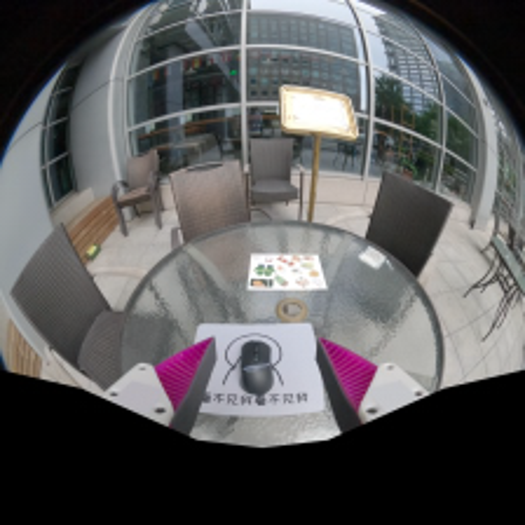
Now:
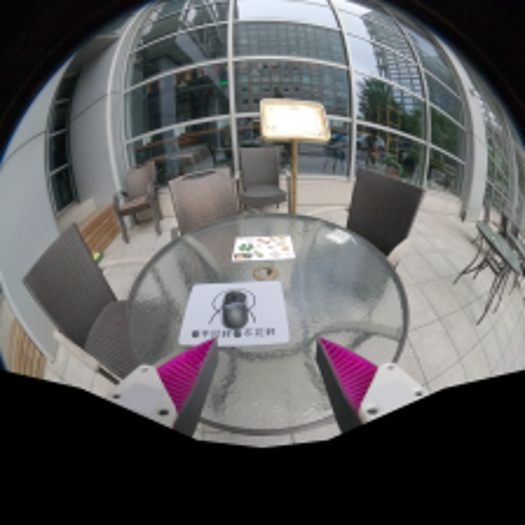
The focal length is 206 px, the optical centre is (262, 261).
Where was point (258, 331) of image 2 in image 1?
[287, 397]
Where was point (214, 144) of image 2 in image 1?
[221, 133]
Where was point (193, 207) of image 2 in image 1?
[197, 204]
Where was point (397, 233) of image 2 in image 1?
[423, 247]
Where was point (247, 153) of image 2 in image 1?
[257, 144]
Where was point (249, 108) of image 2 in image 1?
[259, 99]
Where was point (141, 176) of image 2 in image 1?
[143, 166]
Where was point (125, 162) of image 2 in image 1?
[126, 151]
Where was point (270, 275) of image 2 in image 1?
[298, 313]
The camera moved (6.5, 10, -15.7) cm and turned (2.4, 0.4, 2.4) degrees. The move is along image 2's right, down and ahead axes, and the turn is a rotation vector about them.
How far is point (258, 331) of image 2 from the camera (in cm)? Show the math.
In image 1: (287, 397)
Lens distortion: too large to triangulate
Depth by eye ≈ 46.6 cm
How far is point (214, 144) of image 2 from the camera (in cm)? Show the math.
In image 1: (221, 133)
Lens distortion: too large to triangulate
Depth by eye ≈ 263.6 cm
